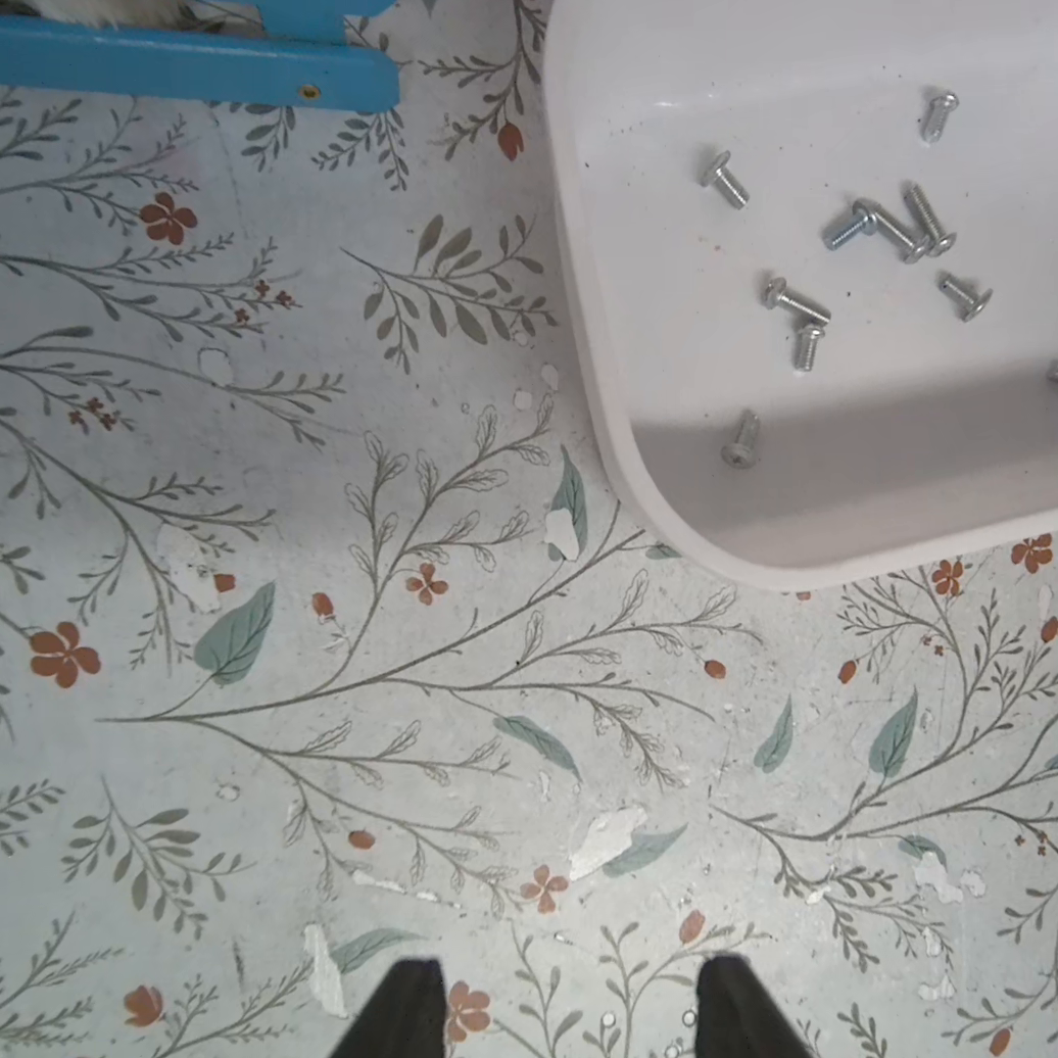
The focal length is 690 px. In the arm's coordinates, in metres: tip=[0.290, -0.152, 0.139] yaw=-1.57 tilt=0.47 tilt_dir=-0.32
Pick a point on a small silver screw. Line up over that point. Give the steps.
Small silver screw: at (721, 179)
Where the gripper would land: (523, 757)
Error right in the picture ≈ 0.066 m
Error up in the picture ≈ 0.179 m
Picture right, in the arm's axes = (cos(yaw), sin(yaw)) = (cos(-1.57), sin(-1.57)) = (0.001, -1.000)
Picture up, in the arm's axes = (-sin(yaw), cos(yaw)) = (1.000, 0.001)
Move = error right · picture right + error up · picture up = 0.066 · (0.001, -1.000) + 0.179 · (1.000, 0.001) = (0.179, -0.066) m
Target = tip + move = (0.290, -0.152) + (0.179, -0.066) = (0.469, -0.218) m
Distance to move = √(0.179² + (-0.066)²) = 0.191 m
Lined up before the move (within 0.02 m)? 0.191 ≥ 0.02, so no
